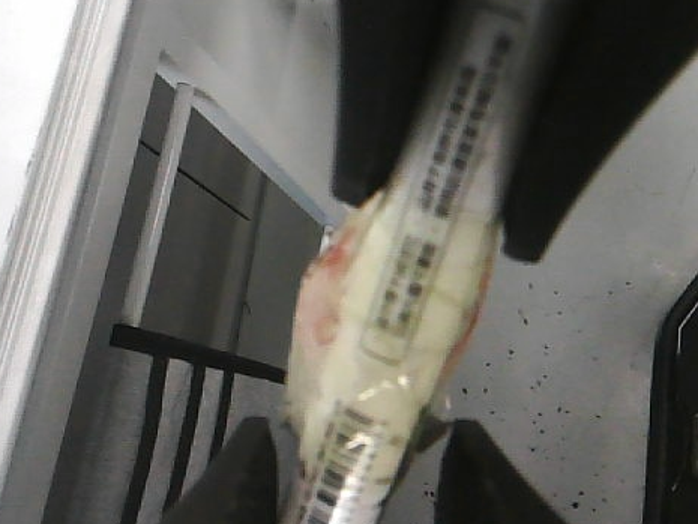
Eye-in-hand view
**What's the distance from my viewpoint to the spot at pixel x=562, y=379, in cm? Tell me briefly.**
Close to 99.0cm.

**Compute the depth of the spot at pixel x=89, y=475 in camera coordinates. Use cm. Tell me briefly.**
About 35.9cm.

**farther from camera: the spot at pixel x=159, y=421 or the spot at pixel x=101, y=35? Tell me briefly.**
Looks like the spot at pixel x=159, y=421.

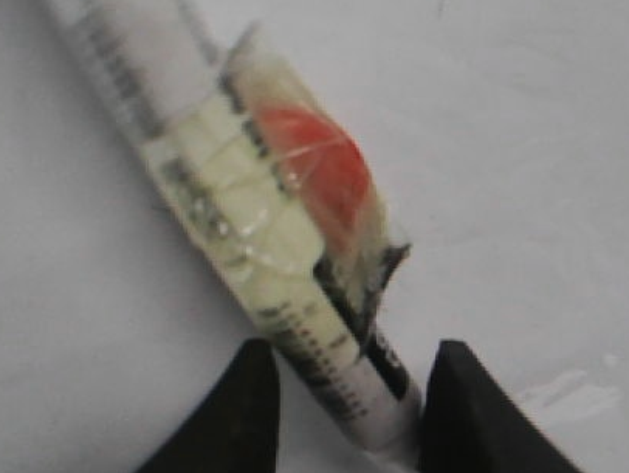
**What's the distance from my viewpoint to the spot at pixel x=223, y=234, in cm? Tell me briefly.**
Close to 10.0cm.

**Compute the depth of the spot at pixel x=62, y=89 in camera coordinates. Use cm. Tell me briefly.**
About 12.0cm.

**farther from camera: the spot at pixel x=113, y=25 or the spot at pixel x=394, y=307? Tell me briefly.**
Looks like the spot at pixel x=394, y=307.

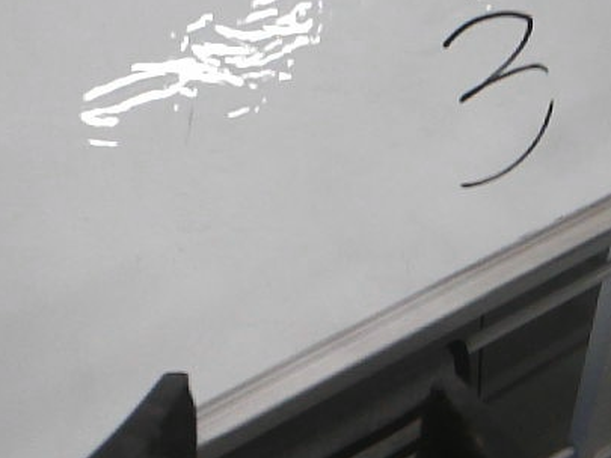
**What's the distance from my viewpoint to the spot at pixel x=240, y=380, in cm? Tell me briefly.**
Close to 36.8cm.

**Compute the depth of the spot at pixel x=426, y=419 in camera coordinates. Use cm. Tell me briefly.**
About 10.9cm.

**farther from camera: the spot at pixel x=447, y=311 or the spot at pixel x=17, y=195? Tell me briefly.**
Looks like the spot at pixel x=447, y=311.

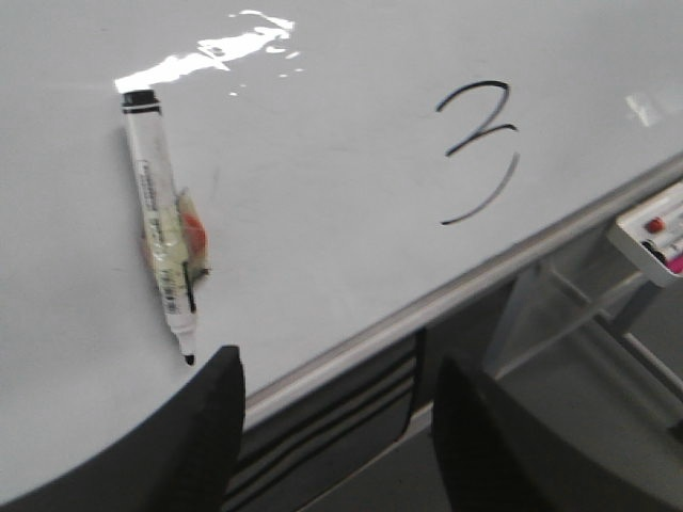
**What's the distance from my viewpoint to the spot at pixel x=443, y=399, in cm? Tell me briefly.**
Close to 10.8cm.

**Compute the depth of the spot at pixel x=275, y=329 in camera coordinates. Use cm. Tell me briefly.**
About 30.3cm.

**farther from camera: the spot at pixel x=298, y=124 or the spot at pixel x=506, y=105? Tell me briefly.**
Looks like the spot at pixel x=506, y=105.

